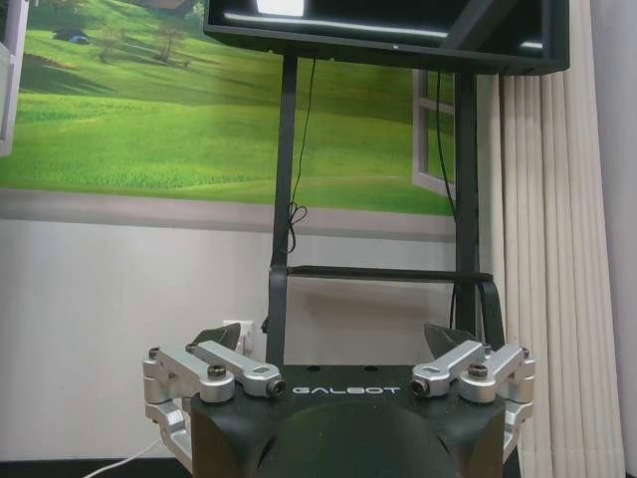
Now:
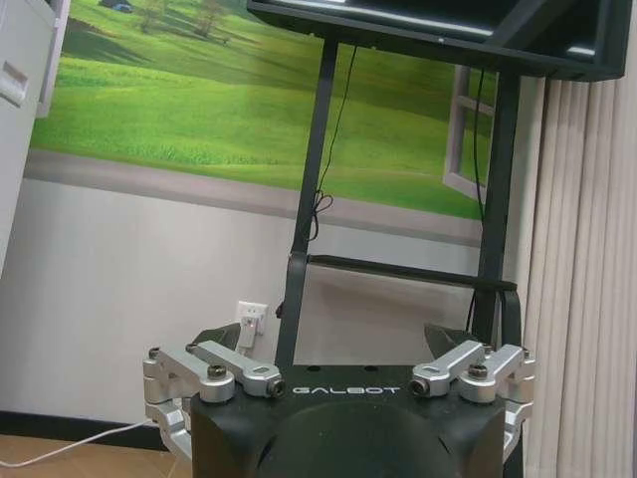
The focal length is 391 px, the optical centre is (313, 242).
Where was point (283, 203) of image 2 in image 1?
[258, 218]
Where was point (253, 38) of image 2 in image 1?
[213, 59]
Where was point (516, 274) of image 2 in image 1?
[491, 265]
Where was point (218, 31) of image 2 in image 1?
[178, 55]
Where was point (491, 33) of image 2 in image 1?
[444, 37]
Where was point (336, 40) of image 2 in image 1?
[295, 55]
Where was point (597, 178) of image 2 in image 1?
[558, 165]
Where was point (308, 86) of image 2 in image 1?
[272, 101]
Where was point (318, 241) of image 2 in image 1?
[297, 252]
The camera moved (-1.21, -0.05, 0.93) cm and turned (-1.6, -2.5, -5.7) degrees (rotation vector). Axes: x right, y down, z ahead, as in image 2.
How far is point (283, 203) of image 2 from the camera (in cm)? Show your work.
Match in image 1: (258, 218)
Lens distortion: small
With the camera's turn undone = (258, 218) rotated by (1.6, 2.5, 5.7) degrees = (278, 203)
Parallax in x = 278 - 283 = -5 px, too small to triangulate
Depth ≈ 113.8 cm
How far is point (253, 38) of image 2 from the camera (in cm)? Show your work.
Match in image 1: (213, 59)
Lens distortion: small
With the camera's turn undone = (213, 59) rotated by (1.6, 2.5, 5.7) degrees = (249, 39)
Parallax in x = 249 - 253 = -4 px, too small to triangulate
Depth ≈ 115.7 cm
